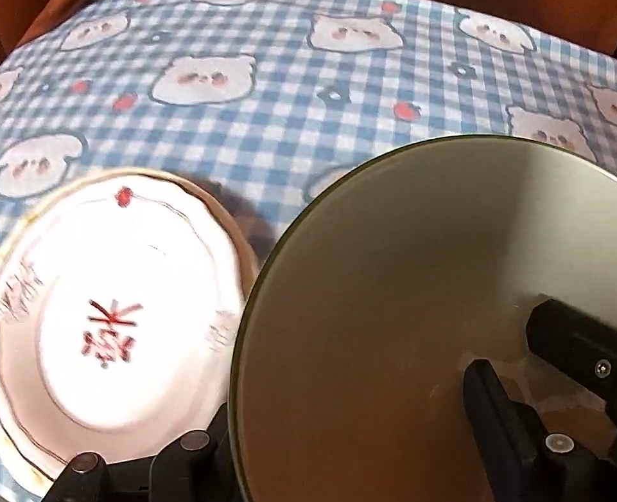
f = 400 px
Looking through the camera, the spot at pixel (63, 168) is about two hundred ninety-nine millimetres away.
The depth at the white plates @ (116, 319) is two hundred eleven millimetres.
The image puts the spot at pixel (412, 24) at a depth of three hundred ninety-four millimetres.
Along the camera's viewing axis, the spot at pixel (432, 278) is one hundred eight millimetres out.
